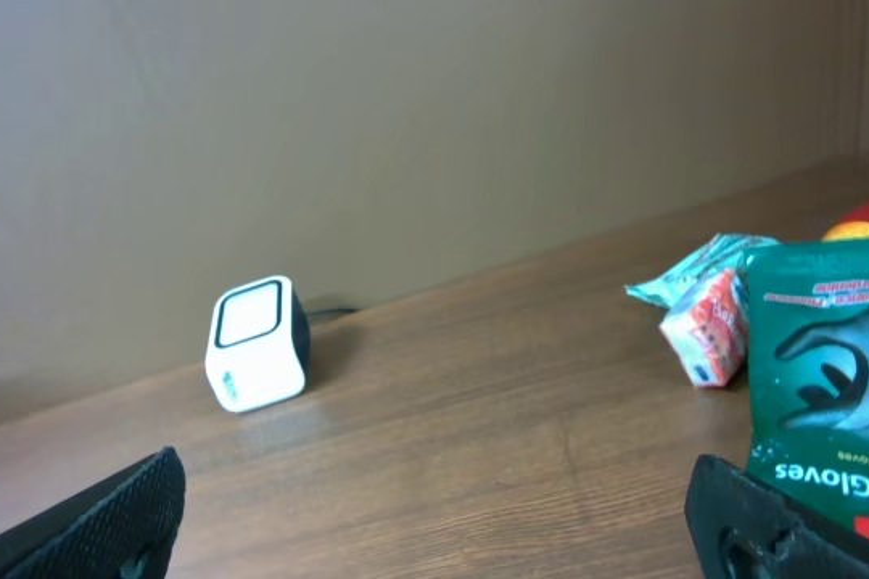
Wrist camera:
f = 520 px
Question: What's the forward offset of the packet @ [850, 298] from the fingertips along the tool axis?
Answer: 0.213 meters.

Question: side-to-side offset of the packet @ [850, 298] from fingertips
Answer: 0.251 meters right.

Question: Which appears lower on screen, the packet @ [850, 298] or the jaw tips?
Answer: The jaw tips.

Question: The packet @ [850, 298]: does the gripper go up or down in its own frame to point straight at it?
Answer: Down.

